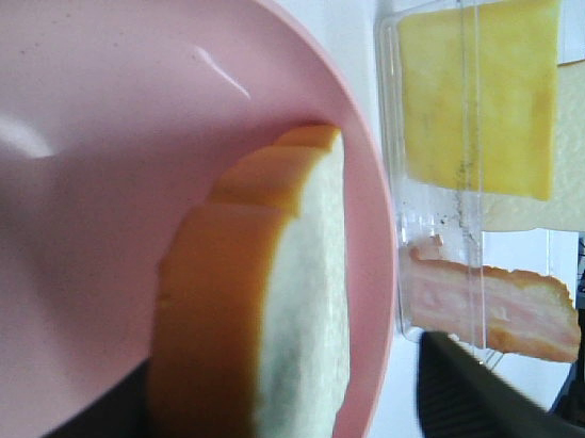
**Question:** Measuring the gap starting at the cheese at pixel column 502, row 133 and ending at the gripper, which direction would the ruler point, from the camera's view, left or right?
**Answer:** left

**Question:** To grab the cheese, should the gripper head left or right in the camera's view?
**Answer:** right

